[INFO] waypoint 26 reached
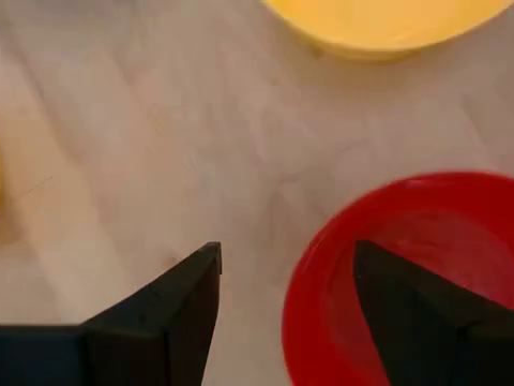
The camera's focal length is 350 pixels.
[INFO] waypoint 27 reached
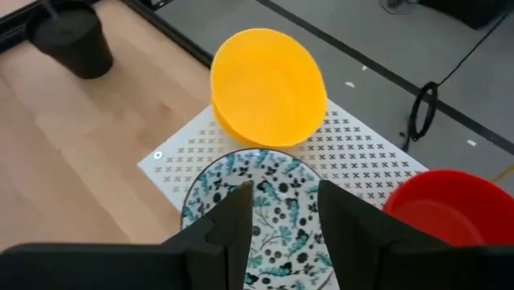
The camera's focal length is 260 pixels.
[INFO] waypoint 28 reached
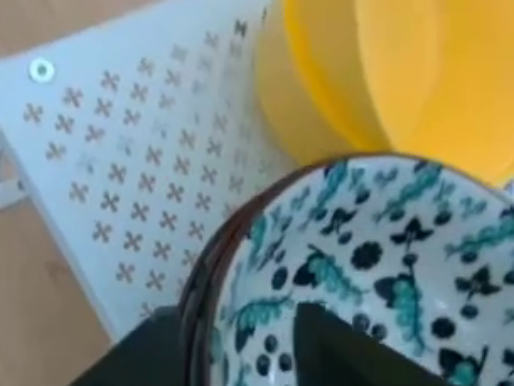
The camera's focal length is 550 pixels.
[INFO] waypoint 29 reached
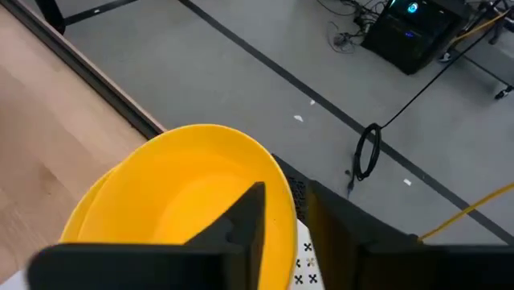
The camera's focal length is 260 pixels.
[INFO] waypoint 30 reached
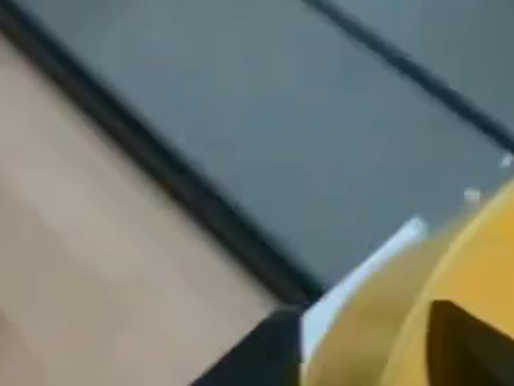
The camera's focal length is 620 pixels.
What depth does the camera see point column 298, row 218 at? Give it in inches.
54.6
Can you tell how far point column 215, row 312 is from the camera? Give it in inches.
13.2
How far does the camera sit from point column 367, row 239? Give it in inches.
54.1
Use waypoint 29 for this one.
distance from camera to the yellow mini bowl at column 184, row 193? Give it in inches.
6.7
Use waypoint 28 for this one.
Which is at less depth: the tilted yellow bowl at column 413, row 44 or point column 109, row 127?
point column 109, row 127
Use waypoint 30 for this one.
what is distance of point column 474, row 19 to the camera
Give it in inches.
74.4
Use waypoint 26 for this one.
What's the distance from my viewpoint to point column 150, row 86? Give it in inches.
7.1
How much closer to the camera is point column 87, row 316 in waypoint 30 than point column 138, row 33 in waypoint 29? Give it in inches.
51.4
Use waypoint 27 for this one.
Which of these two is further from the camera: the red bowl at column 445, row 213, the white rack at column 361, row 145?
white rack
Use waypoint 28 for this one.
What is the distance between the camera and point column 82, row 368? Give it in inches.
11.5
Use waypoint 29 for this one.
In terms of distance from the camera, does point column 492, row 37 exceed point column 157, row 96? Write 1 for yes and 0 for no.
1
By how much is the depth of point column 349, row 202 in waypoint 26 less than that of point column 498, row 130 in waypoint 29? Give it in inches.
66.8
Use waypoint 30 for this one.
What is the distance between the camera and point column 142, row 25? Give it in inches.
66.8
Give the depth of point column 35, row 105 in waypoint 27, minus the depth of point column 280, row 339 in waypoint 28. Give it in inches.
13.1
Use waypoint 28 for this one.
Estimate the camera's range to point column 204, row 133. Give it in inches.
8.3
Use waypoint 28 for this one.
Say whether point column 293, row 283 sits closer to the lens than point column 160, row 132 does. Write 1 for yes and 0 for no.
1
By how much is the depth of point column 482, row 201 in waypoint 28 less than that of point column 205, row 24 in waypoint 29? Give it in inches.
64.8
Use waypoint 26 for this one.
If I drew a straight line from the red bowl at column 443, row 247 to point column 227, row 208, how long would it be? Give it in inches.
3.9
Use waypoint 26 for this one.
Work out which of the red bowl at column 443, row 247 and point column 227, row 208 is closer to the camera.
red bowl at column 443, row 247
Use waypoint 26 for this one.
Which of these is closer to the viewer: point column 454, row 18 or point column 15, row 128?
point column 454, row 18
